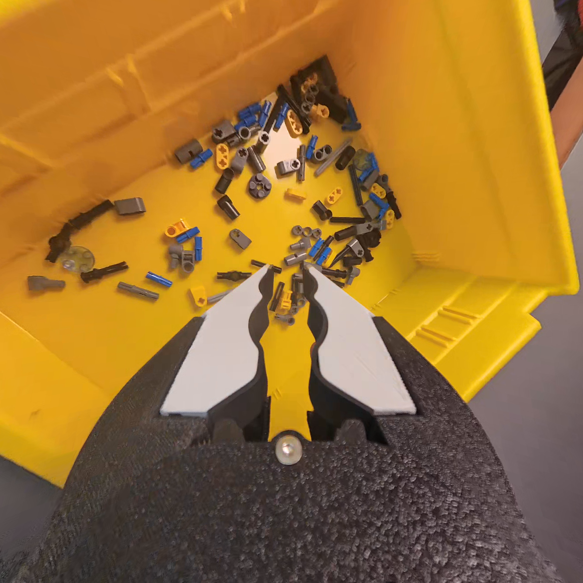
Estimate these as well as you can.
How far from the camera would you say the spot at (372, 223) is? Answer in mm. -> 202 millimetres
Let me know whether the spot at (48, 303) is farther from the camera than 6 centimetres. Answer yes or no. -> Yes
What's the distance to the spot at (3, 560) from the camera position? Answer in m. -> 0.170 metres
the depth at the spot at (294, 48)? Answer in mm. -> 134 millimetres
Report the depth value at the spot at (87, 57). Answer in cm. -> 7.2 centimetres
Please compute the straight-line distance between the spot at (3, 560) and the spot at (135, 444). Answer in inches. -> 9.9 inches
